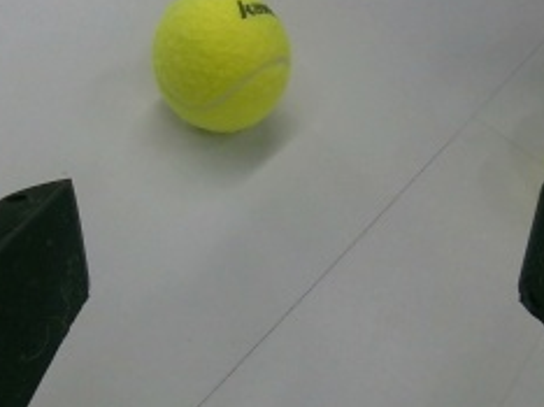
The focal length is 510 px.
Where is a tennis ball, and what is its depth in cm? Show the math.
Pixel: (222, 43)
Endpoints: (154, 59), (289, 59)
Apparent size = 289 − 154 = 135 px
True size ≈ 6.1 cm
Distance from the camera = focal length × true size ÷ apparent size = 510 × 6.1 ÷ 135 = 23.0 cm
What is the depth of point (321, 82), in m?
0.295
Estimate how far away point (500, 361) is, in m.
0.220
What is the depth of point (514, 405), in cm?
21.0
